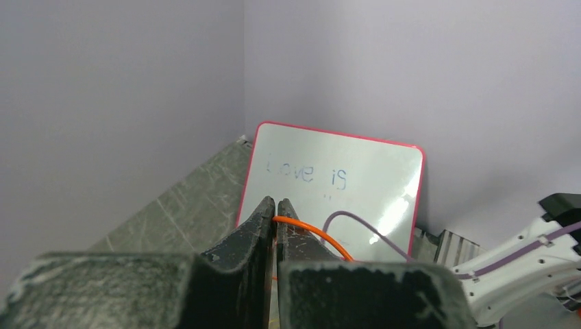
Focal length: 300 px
Input: When you look at this photo, can you tell me which of the two, the point at column 434, row 232 or the point at column 559, row 81, is positioned farther away from the camera that took it?
Output: the point at column 434, row 232
Input: When you look at this photo, can you tell me which of the two, the point at column 431, row 242 or the point at column 536, row 193, is positioned farther away from the camera that took it?
Output: the point at column 431, row 242
Input: When you look at this photo, can you tell me which of the two, the point at column 459, row 166 or the point at column 179, row 185, is positioned farther away from the camera that took it?
Output: the point at column 179, row 185
Input: I'd like the distance from the camera to the point at column 170, row 140.
Output: approximately 76.7 cm
